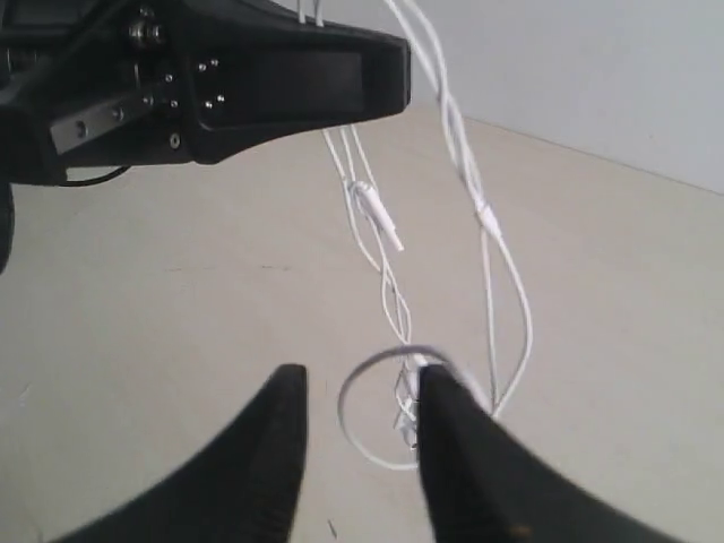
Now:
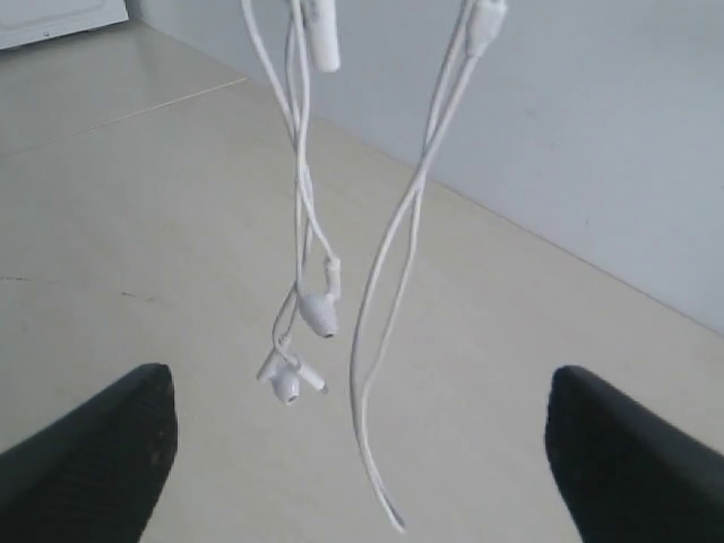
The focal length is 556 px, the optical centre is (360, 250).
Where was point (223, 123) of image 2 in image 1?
hidden
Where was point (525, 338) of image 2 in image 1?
[611, 253]
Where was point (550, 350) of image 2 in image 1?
[634, 259]
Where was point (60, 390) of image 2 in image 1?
[238, 345]
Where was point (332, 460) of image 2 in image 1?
[460, 368]
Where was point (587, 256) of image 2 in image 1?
[660, 174]
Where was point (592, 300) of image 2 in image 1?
[669, 212]
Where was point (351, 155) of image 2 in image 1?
[426, 124]
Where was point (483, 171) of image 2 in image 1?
[551, 116]
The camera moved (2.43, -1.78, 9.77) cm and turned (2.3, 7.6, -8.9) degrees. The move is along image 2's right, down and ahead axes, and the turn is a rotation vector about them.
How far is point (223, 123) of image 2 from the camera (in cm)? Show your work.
Match in image 1: hidden, so can't triangulate
Estimated depth ≈ 79.7 cm
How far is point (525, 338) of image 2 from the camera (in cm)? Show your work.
Match in image 1: (611, 253)
Lens distortion: small
With the camera's turn undone = (611, 253) rotated by (-2.3, -7.6, 8.9) degrees = (523, 306)
Disparity in y = 306 - 338 = -32 px
Pixels from centre = 306 - 250 = 56 px
Depth = (focal length × move down - pixels from centre × move ahead) / disparity = (556 × (-1.78) - 56 × 9.77) / (-32) = (-989.68 - 547.12) / (-32) = -1536.8 / (-32) = 48.0 cm
